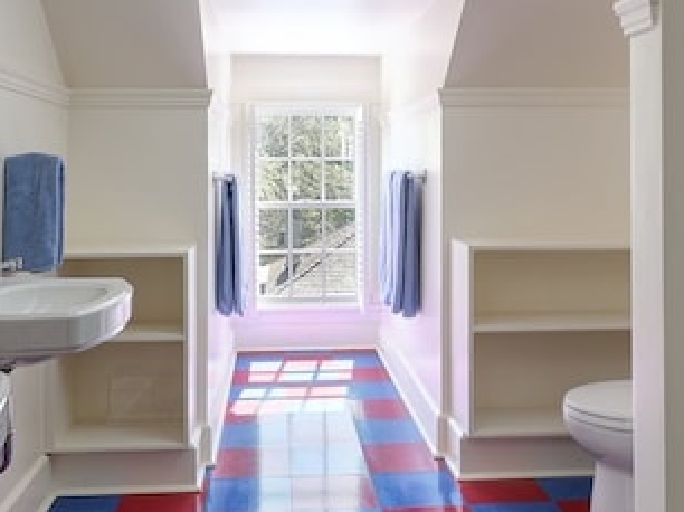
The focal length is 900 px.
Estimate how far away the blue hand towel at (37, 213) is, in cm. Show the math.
Edge pixels: (33, 152), (33, 273)
Actual size ≈ 36.2 cm
Size in pixels = 273 − 152 = 121 px
Depth = focal length × actual size / size in pixels = 900 × 36.2 / 121 = 269.3 cm
